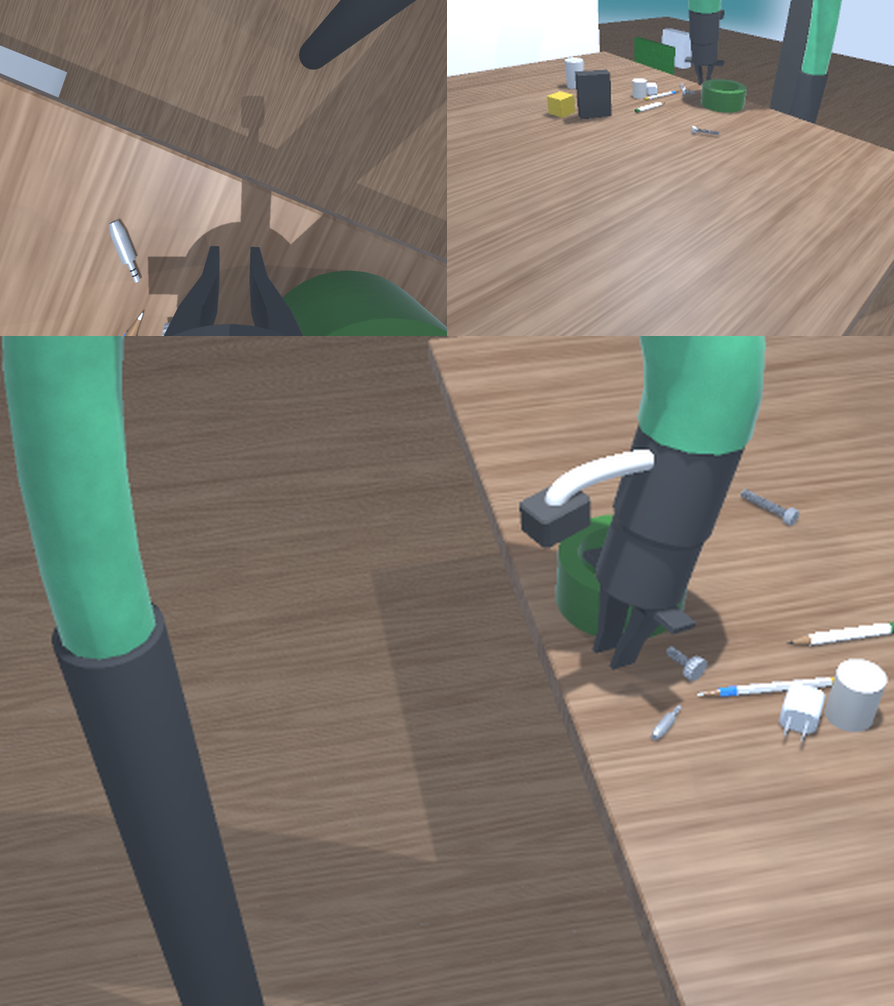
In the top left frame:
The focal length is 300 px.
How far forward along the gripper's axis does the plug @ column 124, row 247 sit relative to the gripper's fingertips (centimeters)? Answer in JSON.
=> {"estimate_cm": 1.2}
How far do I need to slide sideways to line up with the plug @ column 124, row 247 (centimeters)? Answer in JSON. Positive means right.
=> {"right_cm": -6.5}
